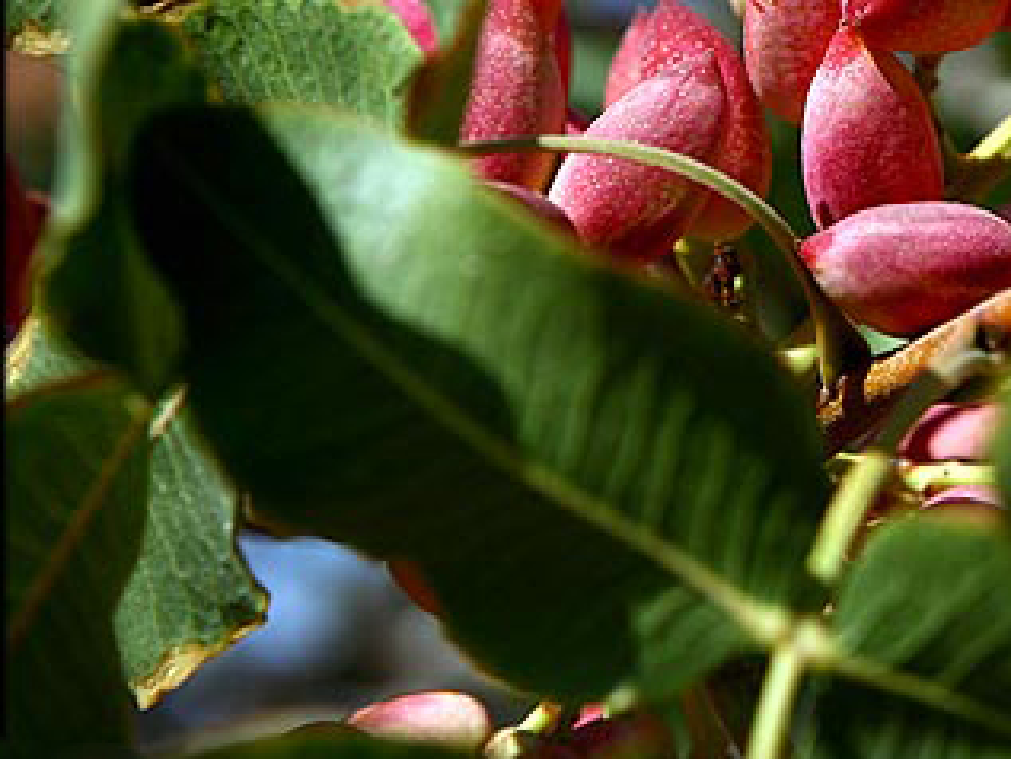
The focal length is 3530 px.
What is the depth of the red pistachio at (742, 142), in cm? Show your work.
Edges: (637, 13), (767, 193)
Actual span ≈ 2.2 cm
Apparent span = √((767 − 637)² + (193 − 13)²) = 222 px
Distance from the camera = focal length × actual span / apparent span = 3530 × 2.2 / 222 = 35.0 cm
